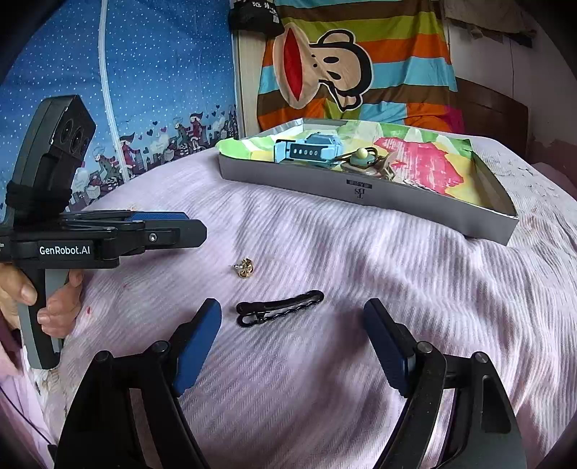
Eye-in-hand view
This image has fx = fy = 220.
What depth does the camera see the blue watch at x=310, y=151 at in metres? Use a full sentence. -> The distance between the camera and the blue watch at x=310, y=151 comes out to 0.23 meters.
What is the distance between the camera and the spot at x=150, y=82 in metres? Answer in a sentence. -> The camera sees the spot at x=150, y=82 at a depth of 0.60 meters.
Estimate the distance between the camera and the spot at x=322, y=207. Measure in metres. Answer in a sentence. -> The z-distance from the camera to the spot at x=322, y=207 is 0.19 meters.
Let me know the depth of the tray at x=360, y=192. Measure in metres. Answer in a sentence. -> The distance from the camera to the tray at x=360, y=192 is 0.19 meters.
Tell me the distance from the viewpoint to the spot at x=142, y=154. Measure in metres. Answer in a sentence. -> The camera is separated from the spot at x=142, y=154 by 0.69 meters.
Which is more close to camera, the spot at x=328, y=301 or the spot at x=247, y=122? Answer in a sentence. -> Looking at the spot at x=328, y=301 and the spot at x=247, y=122, the camera sits closer to the spot at x=328, y=301.
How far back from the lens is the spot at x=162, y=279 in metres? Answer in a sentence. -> The camera is separated from the spot at x=162, y=279 by 0.14 meters.
